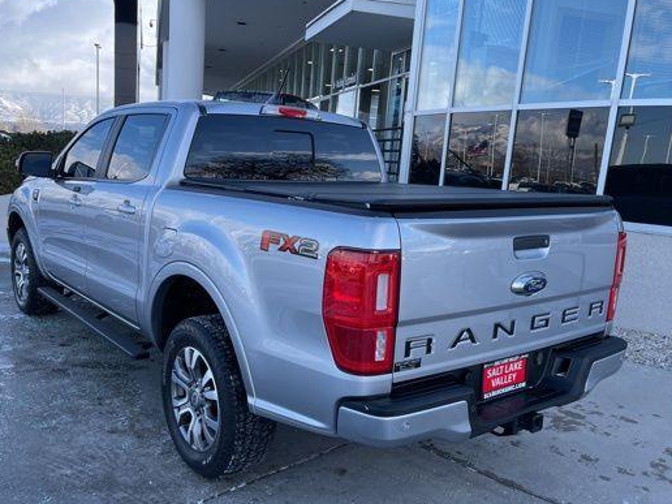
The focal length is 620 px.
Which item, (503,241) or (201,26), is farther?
(201,26)

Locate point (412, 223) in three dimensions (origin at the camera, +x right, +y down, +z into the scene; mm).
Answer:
(290, -109, 2374)

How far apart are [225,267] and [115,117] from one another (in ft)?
7.39

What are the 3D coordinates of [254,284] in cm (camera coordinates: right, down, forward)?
(-35, 14, 267)

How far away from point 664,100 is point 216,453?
5.63 meters

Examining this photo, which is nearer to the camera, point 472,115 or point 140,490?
point 140,490

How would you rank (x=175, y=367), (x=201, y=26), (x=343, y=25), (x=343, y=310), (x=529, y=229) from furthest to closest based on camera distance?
(x=201, y=26) → (x=343, y=25) → (x=175, y=367) → (x=529, y=229) → (x=343, y=310)

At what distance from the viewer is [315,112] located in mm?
4195

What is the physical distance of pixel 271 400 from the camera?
2.63m

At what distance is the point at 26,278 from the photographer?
225 inches

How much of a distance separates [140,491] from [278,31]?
17660mm

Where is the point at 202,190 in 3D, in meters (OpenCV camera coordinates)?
(-0.69, -0.32, 3.21)

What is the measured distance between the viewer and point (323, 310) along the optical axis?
7.79ft

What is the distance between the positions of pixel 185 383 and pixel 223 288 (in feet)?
2.34

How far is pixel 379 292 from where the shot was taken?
2291 millimetres

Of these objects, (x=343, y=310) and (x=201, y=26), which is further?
(x=201, y=26)

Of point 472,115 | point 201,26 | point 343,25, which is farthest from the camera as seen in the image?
point 201,26

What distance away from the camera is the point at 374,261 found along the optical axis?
2.28 m

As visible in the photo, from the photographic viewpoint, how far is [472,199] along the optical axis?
269cm

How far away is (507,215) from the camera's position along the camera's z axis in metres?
2.74

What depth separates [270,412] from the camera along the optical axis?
8.66 ft

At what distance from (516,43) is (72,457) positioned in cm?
712

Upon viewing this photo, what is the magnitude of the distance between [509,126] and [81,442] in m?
6.33
